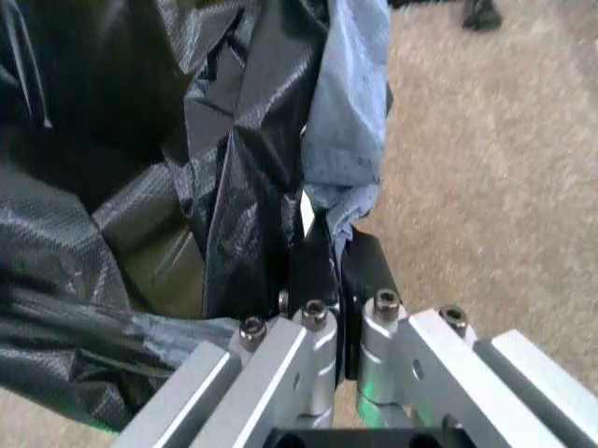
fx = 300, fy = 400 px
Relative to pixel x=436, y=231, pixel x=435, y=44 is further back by 9 cm.
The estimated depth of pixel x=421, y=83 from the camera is 43 cm.
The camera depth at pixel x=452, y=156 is 38 cm.
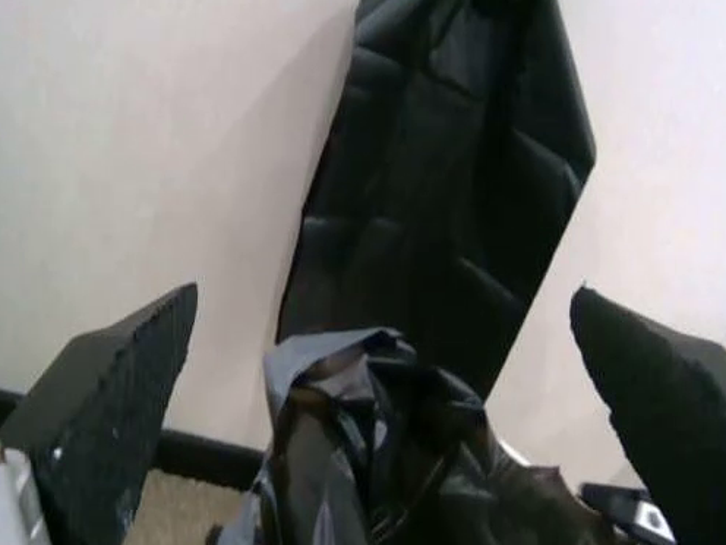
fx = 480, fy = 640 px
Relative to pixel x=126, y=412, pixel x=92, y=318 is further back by 42 cm.
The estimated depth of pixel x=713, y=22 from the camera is 56 cm.
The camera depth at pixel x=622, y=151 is 59 cm.
